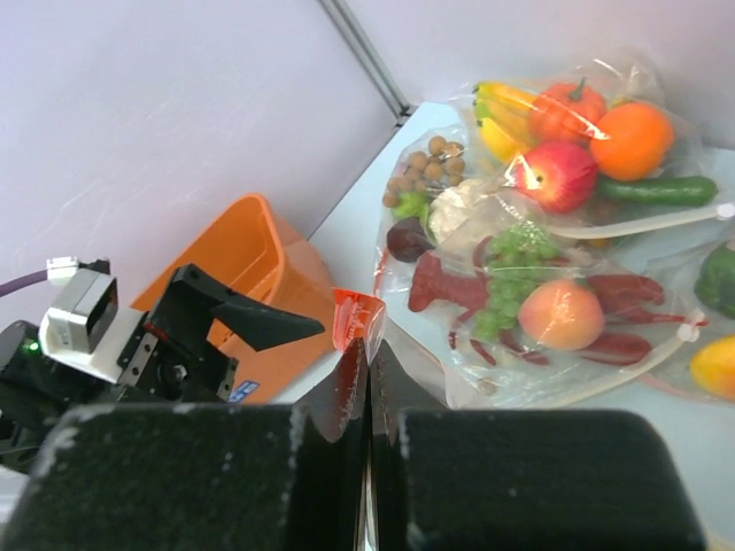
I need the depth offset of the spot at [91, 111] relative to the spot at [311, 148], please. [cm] -24.2 cm.
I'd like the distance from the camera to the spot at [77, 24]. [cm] 60.4 cm.
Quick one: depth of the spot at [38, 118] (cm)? 62.9 cm.
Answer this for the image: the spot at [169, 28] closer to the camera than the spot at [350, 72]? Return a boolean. True
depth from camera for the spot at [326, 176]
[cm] 95.0 cm.
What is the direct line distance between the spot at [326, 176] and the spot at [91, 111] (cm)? 43.3 cm.
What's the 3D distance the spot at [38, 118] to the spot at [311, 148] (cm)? 44.7 cm.
